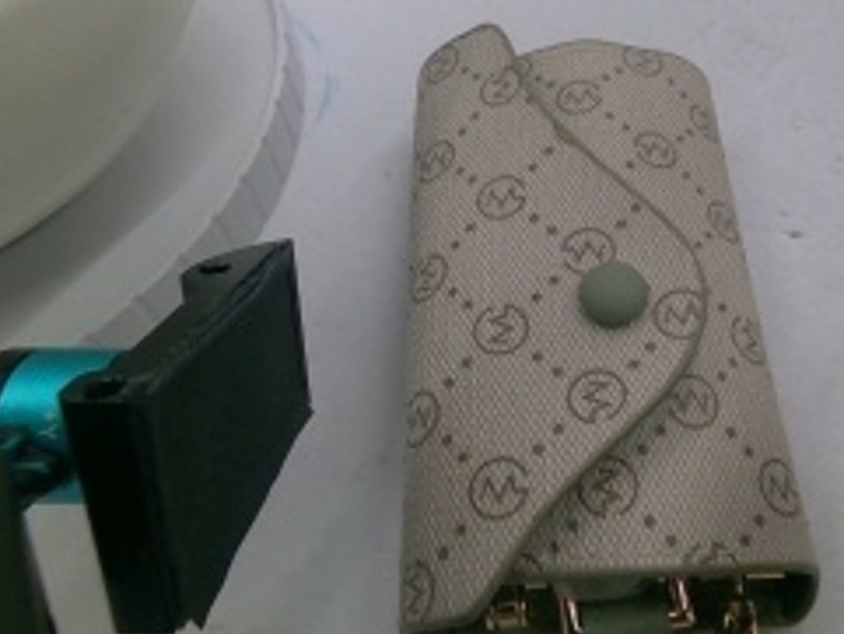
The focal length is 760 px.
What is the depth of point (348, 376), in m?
0.141
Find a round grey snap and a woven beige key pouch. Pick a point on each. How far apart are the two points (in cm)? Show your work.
Round grey snap: at (614, 285), depth ~ 11.5 cm
Woven beige key pouch: at (604, 499), depth ~ 10.4 cm
Offset in the image plane ~ 2.9 cm
Depth offset = 11.5 - 10.4 = 1.1 cm
Total distance = sqrt(offset in the image plane**2 + depth offset**2) = sqrt(2.9**2 + 1.1**2) = 3.1 cm
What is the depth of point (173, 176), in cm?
14.6
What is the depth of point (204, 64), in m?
0.162
